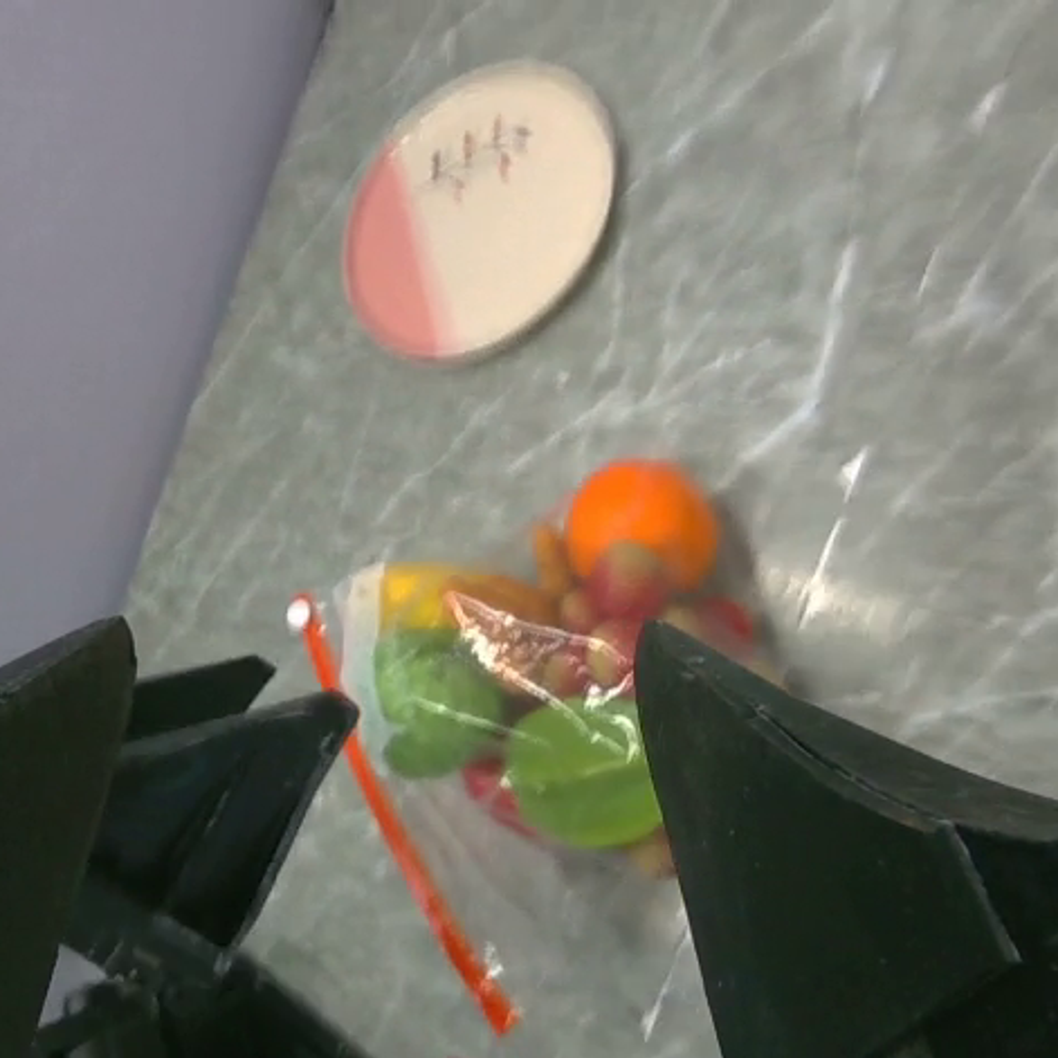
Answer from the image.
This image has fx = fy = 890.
Input: If sunlight bounced off a mirror at the green bumpy fruit at (x=441, y=701) and landed on the red apple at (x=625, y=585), which way in the frame would the reflected light travel, left or right? Format: JSON
Output: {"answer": "right"}
Input: If this image were mirrored left-to-right, would the red apple then be to the right or left of the green bumpy fruit at (x=441, y=701)? Format: JSON
Output: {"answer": "left"}
